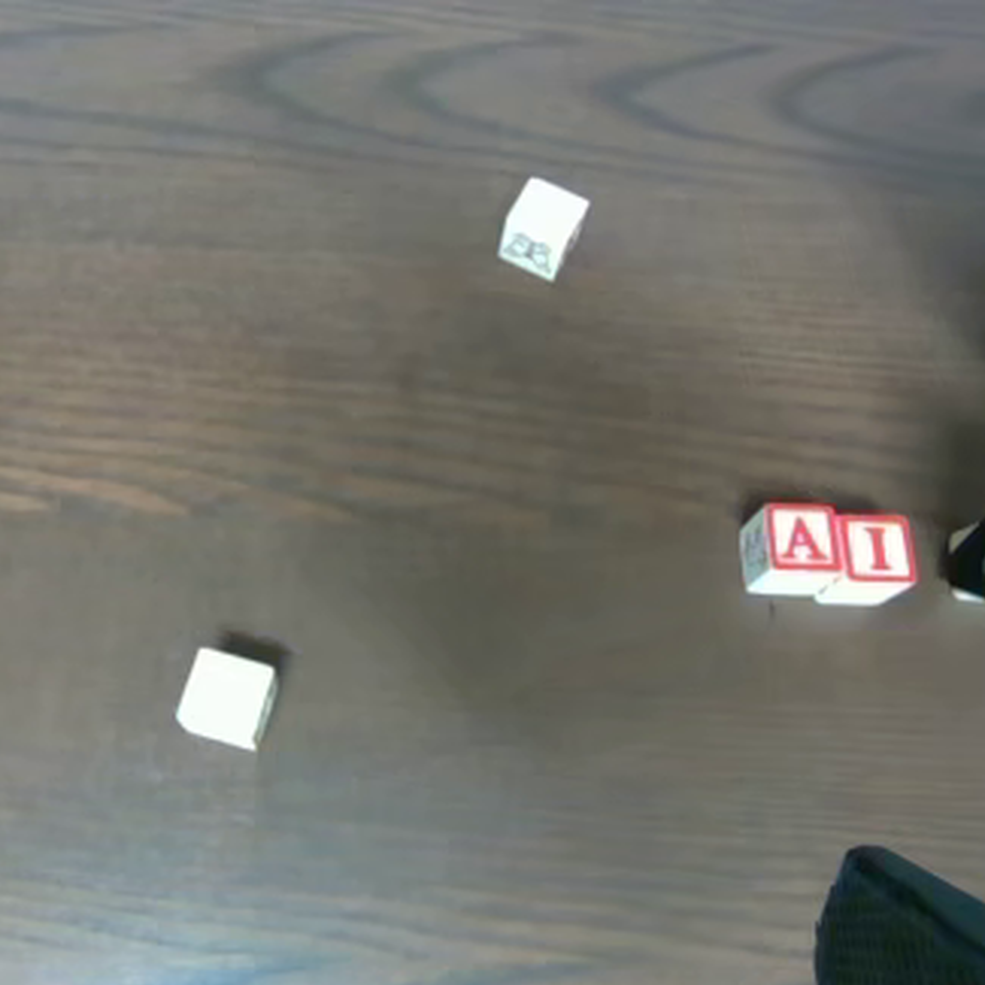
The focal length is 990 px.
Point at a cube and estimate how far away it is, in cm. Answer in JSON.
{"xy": [792, 550], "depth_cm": 40.4}
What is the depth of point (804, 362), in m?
0.47
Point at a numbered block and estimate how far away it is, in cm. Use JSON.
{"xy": [874, 534], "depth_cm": 40.6}
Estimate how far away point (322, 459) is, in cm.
45.0
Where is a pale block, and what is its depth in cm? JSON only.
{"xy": [234, 683], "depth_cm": 38.4}
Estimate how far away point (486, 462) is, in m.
0.45
